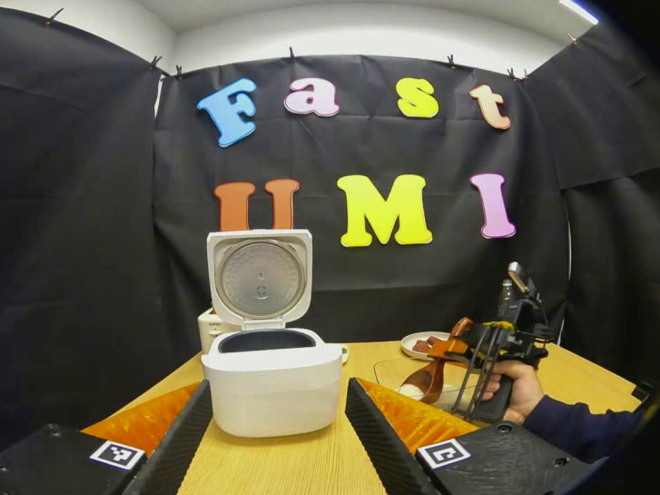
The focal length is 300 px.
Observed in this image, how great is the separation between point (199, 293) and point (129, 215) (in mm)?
436

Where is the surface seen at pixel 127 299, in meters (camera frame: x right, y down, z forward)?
(-0.712, 0.207, 0.830)

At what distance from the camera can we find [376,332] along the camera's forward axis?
105.2cm

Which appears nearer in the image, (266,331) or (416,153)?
(266,331)

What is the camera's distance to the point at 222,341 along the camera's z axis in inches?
21.06

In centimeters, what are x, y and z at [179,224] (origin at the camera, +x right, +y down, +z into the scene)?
(-57.3, -10.4, 99.9)

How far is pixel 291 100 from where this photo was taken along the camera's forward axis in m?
1.076

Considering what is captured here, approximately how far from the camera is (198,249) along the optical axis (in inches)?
39.77

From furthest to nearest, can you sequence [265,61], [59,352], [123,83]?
[265,61] > [123,83] > [59,352]

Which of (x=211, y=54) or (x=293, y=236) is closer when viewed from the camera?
(x=293, y=236)

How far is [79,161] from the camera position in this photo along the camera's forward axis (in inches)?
25.37

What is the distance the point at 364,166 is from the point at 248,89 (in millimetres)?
640

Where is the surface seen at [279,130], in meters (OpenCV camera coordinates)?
(-0.191, -0.540, 1.072)

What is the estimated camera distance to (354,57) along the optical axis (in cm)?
108.8

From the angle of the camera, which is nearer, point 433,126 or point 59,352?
point 59,352

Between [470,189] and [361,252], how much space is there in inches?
21.80

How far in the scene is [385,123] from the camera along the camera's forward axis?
1.098 metres

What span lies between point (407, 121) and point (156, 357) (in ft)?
4.938

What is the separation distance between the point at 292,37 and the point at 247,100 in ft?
1.829

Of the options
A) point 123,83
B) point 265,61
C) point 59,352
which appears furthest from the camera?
point 265,61

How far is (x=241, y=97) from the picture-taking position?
105.4cm

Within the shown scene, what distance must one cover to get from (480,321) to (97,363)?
4.770 ft

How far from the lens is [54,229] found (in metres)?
0.569
